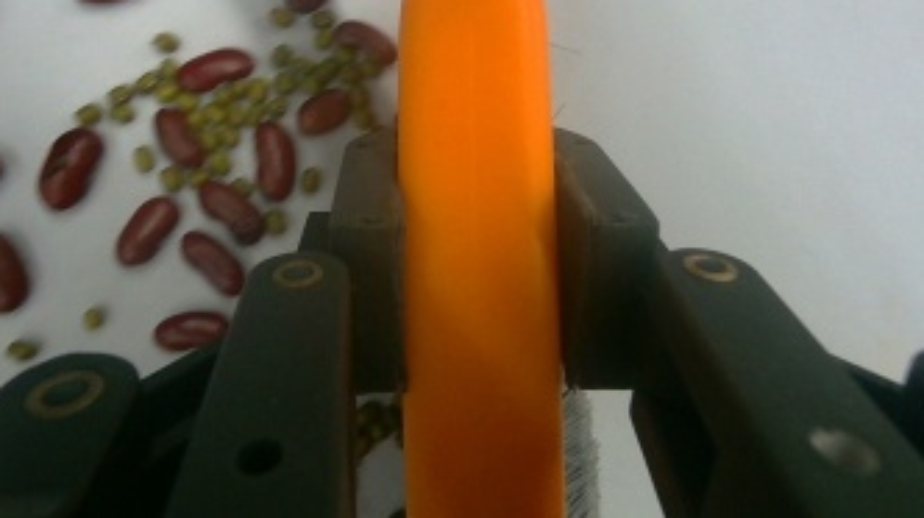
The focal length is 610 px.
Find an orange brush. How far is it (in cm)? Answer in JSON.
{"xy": [477, 199], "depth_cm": 6.8}
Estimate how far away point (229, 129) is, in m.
0.127
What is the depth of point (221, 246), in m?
0.124
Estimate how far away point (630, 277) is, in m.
0.067
